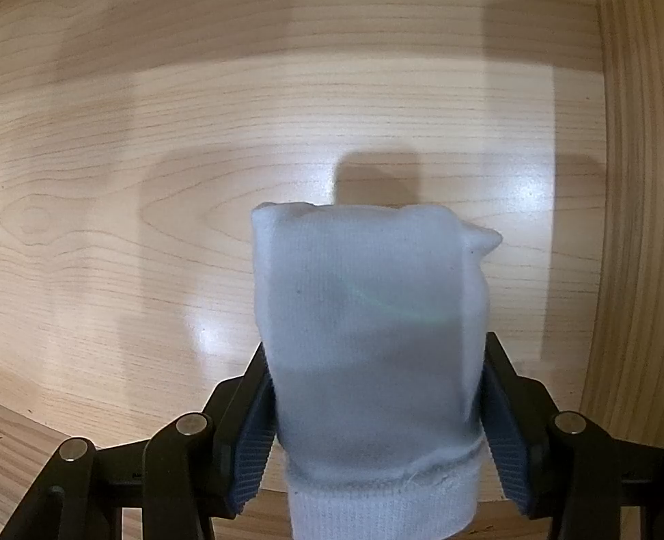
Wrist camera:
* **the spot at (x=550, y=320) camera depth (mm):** 139
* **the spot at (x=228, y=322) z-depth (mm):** 155
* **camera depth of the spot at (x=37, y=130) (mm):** 151
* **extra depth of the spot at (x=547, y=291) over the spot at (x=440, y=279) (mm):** 49
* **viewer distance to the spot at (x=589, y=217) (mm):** 130
